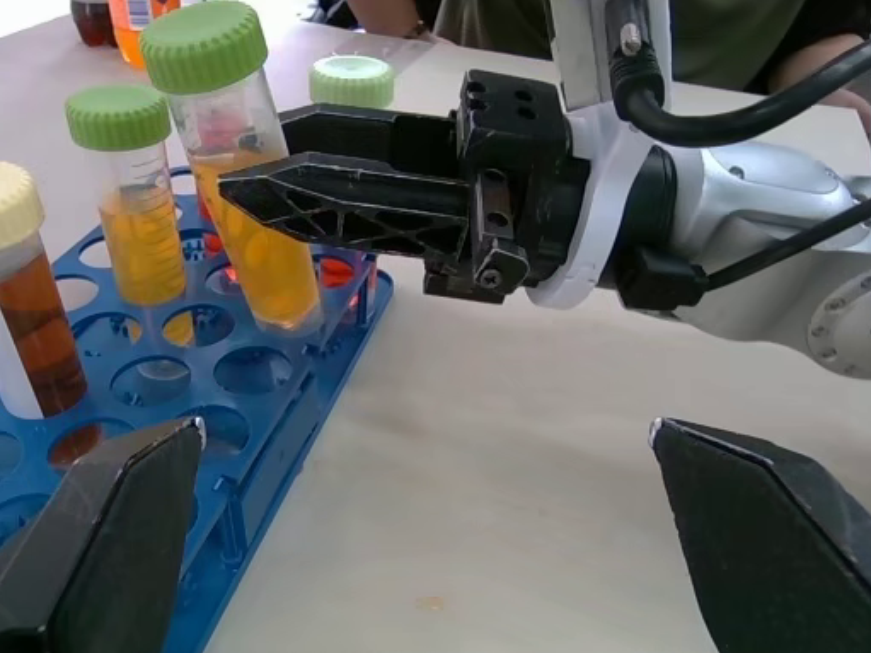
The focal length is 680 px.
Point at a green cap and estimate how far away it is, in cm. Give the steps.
Position in the image: (207, 46)
Edges: (147, 64), (261, 29)
Size in pixels = √((261 - 147)² + (64 - 29)²) = 119 px
Real size ≈ 3.4 cm
Depth = focal length · real size / size in pixels = 680 · 3.4 / 119 = 19.4 cm
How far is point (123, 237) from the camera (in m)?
0.259
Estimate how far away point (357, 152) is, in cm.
24.2
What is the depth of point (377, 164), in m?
0.202
